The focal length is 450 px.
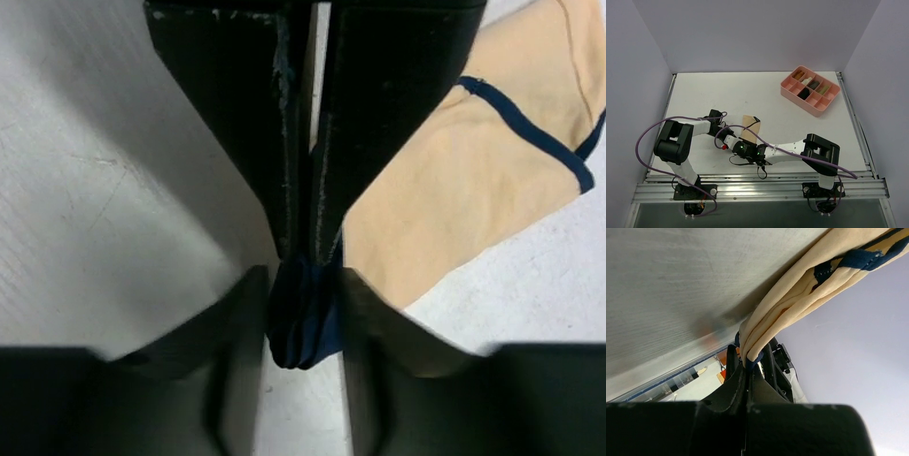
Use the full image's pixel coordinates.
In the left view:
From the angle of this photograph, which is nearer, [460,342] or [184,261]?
[184,261]

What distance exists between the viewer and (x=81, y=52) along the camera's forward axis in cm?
13.5

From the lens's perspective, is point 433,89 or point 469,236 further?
point 469,236

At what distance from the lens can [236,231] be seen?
16.6 centimetres

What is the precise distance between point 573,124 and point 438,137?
0.070 meters

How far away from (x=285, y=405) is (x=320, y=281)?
0.246 feet

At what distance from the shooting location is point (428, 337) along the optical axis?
8.7 cm

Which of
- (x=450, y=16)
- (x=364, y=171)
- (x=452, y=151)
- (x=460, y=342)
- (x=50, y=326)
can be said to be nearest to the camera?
(x=450, y=16)

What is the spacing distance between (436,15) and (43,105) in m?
0.119

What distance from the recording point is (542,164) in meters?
0.201

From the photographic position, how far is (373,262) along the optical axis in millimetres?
182

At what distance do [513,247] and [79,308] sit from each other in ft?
0.671

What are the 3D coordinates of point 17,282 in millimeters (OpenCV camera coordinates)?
(-86, 17, 136)

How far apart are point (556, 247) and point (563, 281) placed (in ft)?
0.073

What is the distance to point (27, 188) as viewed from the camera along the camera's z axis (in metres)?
0.134

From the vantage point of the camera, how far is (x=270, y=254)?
0.568ft

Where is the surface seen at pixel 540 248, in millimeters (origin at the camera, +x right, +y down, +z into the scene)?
(130, 12, 247)

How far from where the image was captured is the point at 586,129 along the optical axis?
20.3 cm

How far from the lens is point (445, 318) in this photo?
0.221 metres

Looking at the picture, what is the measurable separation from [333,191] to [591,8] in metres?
0.171

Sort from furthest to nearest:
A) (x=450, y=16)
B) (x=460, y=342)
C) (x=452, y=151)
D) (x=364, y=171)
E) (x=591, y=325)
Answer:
(x=591, y=325) > (x=460, y=342) > (x=452, y=151) > (x=364, y=171) > (x=450, y=16)

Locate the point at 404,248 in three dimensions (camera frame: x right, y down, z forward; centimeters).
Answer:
(4.2, 0.9, 18.7)
